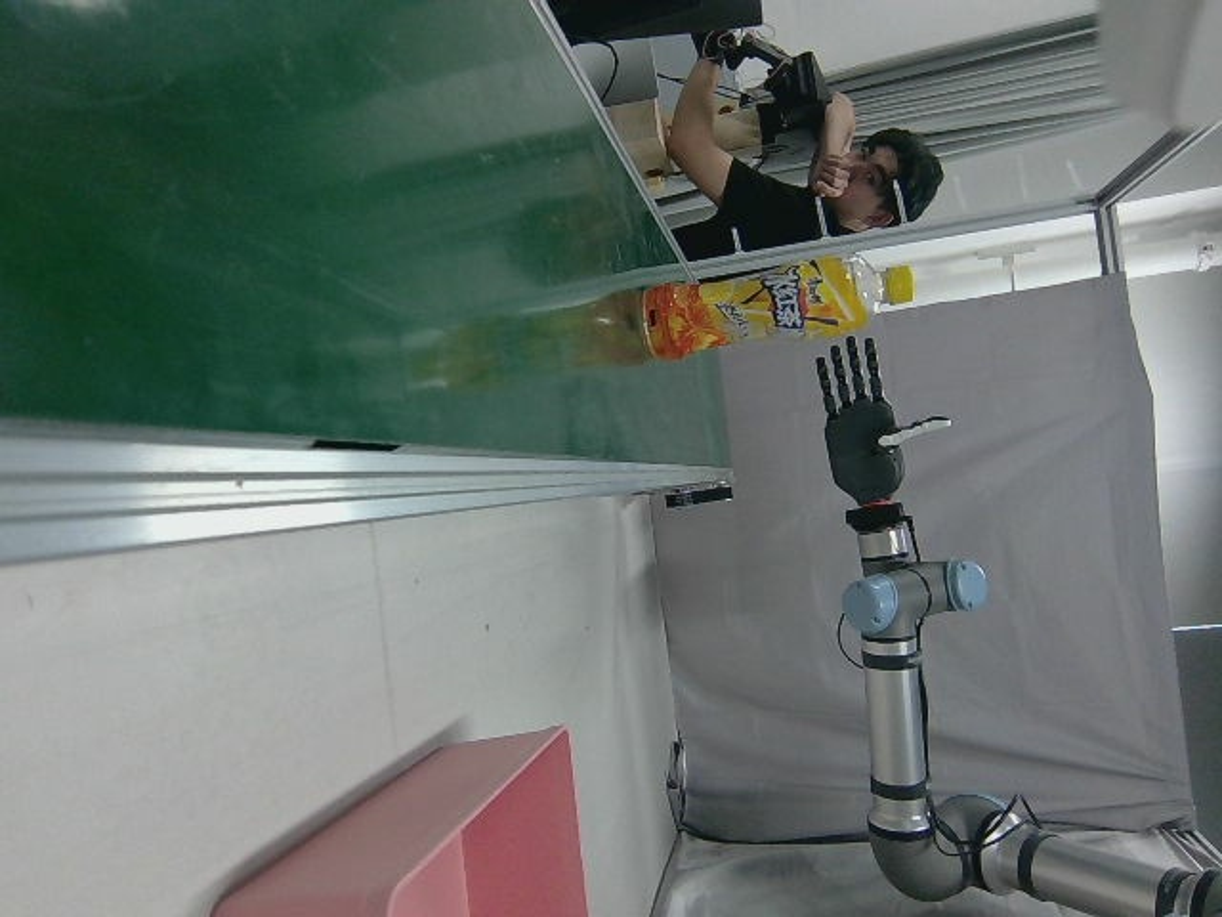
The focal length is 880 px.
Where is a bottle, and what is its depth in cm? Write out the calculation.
Location: (697, 323)
Opposite edges: (774, 271), (783, 337)
Size in pixels = √((783 - 774)² + (337 - 271)²) = 67 px
Real size ≈ 6.3 cm
Depth = focal length × real size / size in pixels = 880 × 6.3 / 67 = 82.7 cm
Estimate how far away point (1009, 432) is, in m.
1.668
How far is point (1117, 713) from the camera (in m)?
1.628
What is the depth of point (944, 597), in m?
1.273
